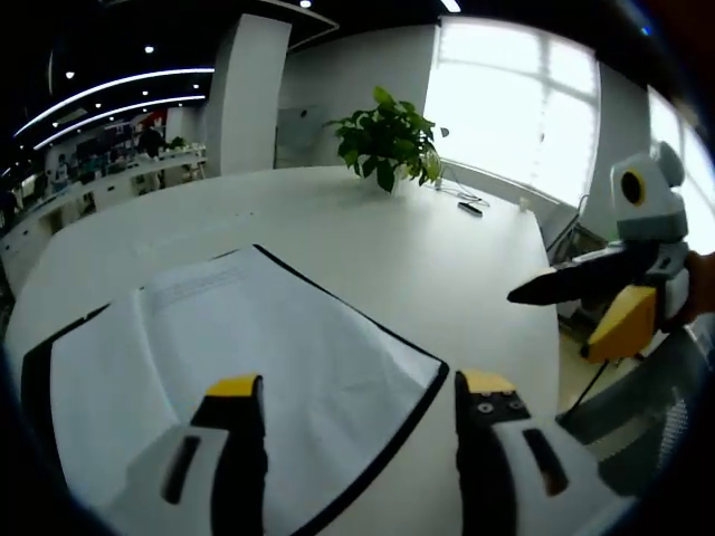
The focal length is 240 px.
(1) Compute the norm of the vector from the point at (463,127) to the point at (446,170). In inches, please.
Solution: 19.6
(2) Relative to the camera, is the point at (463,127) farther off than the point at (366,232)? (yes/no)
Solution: Yes.
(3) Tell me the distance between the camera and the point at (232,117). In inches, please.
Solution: 75.6
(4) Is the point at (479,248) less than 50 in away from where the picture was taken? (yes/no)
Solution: Yes.
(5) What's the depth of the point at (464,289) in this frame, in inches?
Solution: 12.4
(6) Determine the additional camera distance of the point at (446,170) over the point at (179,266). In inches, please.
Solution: 71.2
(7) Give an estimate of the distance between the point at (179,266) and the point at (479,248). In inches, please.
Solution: 22.1
